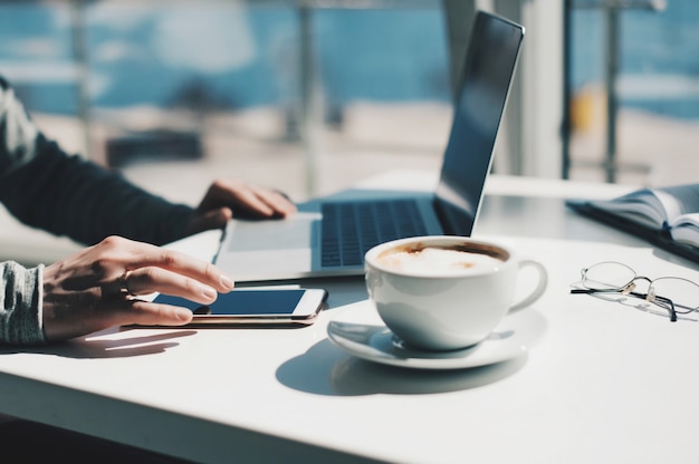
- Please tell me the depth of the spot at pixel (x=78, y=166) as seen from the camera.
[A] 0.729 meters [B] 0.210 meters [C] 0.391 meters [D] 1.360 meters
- [D]
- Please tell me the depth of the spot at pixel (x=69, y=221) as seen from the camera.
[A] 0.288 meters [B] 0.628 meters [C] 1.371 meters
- [C]
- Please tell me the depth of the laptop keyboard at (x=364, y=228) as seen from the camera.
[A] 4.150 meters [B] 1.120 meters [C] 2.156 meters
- [B]
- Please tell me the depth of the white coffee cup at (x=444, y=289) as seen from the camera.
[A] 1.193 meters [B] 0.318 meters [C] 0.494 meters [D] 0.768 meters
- [D]
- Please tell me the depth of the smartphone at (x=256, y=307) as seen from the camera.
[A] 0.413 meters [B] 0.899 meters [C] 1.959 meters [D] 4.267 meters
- [B]
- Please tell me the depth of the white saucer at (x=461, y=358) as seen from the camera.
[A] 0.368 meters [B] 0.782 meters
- [B]
